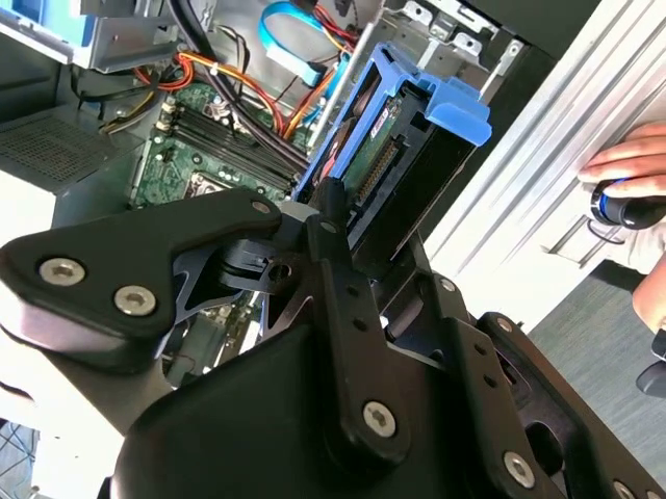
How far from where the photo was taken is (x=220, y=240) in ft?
0.309

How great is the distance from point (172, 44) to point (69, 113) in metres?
0.141

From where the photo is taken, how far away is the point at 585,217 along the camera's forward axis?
0.455 metres

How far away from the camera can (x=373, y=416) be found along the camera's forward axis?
0.065 metres

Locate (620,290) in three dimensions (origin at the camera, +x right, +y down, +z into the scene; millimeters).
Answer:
(1040, 157, 1469)

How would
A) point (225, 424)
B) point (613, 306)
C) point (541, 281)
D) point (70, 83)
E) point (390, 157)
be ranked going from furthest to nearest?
point (613, 306)
point (541, 281)
point (70, 83)
point (390, 157)
point (225, 424)

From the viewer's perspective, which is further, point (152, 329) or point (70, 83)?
point (70, 83)

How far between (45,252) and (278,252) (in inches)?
2.17

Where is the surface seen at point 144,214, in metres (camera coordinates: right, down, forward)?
(-0.040, -0.007, 0.088)

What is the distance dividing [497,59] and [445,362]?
20.8 cm

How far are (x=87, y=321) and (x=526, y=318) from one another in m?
0.553

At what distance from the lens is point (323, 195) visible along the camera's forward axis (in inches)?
5.68

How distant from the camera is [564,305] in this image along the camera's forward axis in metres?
1.526

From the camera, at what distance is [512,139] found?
419 mm

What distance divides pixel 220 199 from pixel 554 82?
40.1 centimetres

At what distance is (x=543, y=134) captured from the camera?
0.415 metres

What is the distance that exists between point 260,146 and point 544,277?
1.204 feet

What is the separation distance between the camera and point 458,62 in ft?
1.252

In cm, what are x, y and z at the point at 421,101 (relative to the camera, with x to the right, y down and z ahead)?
(2.7, -4.4, 12.4)

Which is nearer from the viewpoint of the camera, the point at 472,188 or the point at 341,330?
the point at 341,330

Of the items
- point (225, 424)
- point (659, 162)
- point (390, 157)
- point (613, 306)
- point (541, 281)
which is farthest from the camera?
point (613, 306)

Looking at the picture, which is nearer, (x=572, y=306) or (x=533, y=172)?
(x=533, y=172)

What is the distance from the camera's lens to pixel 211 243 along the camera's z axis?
0.303 feet
